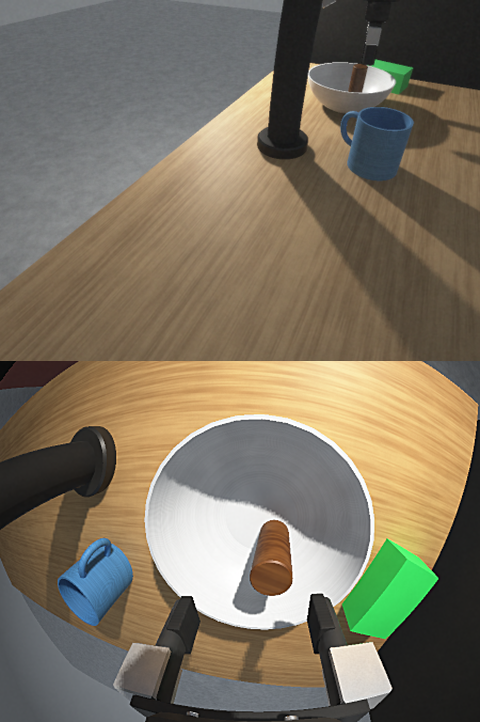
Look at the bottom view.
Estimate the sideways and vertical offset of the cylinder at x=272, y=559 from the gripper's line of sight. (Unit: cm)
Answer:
right 1.3 cm, up 2.5 cm
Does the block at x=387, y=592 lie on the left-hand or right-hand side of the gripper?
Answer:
right
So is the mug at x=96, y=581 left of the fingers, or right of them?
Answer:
left
